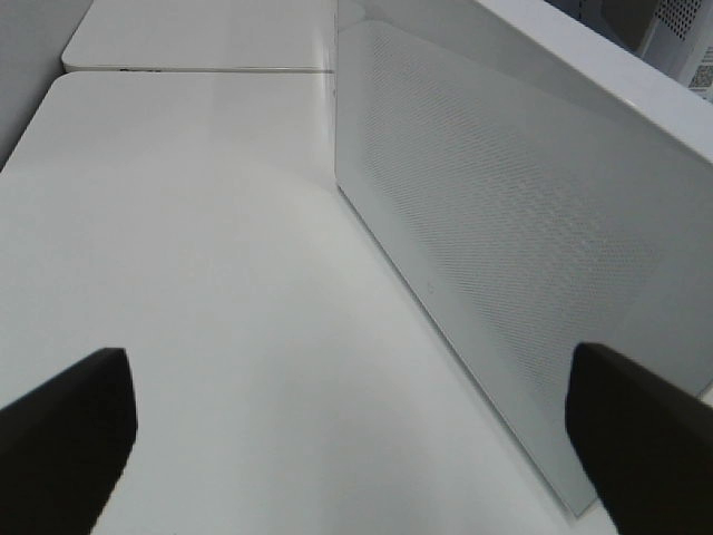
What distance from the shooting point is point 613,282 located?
237mm

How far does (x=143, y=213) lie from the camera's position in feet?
1.642

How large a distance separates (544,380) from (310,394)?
0.156m

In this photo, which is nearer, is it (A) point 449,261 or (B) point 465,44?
(B) point 465,44

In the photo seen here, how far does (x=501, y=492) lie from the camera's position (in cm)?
33.5

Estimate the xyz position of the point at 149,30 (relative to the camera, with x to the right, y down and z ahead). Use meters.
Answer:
(-0.271, -0.281, 0.734)

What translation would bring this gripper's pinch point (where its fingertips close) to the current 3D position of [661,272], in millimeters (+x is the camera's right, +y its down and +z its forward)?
(117, -21, 91)

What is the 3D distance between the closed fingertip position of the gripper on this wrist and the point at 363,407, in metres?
0.264

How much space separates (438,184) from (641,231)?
0.147 metres

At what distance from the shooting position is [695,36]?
1.475 ft

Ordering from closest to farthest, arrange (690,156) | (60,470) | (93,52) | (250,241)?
1. (60,470)
2. (690,156)
3. (250,241)
4. (93,52)

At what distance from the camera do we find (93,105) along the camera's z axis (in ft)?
2.021

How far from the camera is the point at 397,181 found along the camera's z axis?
40.0 cm

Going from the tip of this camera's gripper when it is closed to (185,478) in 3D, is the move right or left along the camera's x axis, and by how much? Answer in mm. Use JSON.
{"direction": "left", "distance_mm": 103}

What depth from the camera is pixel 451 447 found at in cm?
35.3

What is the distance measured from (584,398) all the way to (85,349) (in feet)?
1.246

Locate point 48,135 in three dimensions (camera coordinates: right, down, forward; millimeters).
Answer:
(-319, -112, 579)

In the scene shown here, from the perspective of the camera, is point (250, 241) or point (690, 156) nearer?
point (690, 156)

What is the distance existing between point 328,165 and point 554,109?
1.085 ft

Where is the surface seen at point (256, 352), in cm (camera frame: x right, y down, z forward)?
(-7.1, 8.0, 40.1)

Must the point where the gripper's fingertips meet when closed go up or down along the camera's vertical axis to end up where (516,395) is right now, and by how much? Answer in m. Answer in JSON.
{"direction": "down", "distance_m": 0.063}

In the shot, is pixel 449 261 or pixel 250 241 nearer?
pixel 449 261

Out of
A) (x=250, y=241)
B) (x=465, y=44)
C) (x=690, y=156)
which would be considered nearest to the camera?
(x=690, y=156)

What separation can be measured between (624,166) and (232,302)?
30.6 centimetres

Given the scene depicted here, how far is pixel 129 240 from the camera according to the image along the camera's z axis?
18.81 inches

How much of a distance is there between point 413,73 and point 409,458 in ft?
0.785

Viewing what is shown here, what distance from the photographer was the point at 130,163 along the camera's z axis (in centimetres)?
54.8
